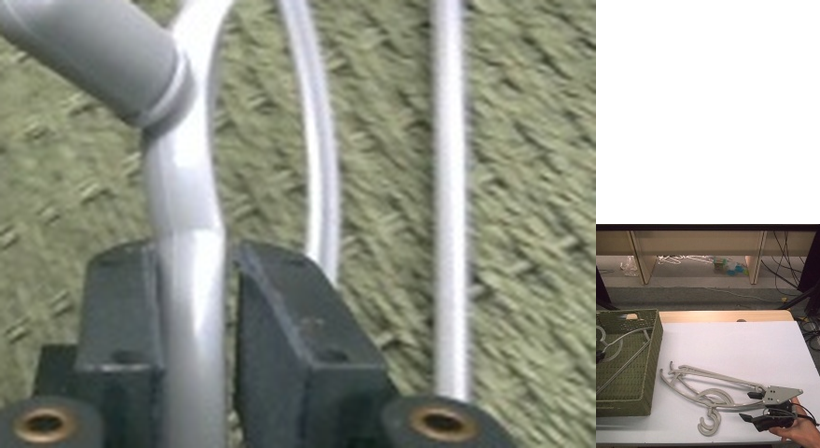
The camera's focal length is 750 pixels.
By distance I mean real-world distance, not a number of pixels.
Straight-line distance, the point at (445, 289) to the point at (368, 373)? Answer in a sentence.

Going straight from the point at (445, 289) to the point at (368, 373) covers 0.113 m.

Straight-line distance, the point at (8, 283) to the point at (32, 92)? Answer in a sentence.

Going straight from the point at (8, 283) to the point at (32, 92) covers 0.059 m.

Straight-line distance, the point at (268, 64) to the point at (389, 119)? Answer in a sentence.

Going straight from the point at (268, 64) to the point at (389, 119) covers 0.037 m.

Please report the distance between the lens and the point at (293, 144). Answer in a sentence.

The camera sees the point at (293, 144) at a depth of 0.206 m.

